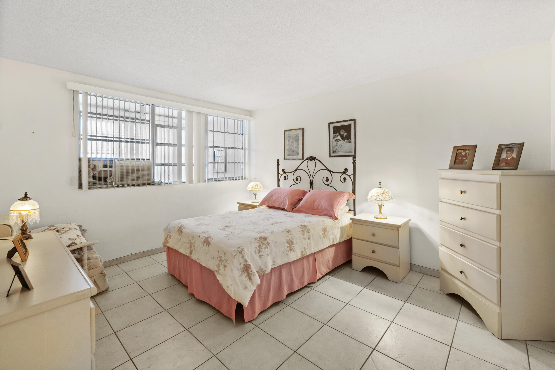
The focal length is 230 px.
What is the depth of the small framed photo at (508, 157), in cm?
192.7
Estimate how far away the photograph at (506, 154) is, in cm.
192.7
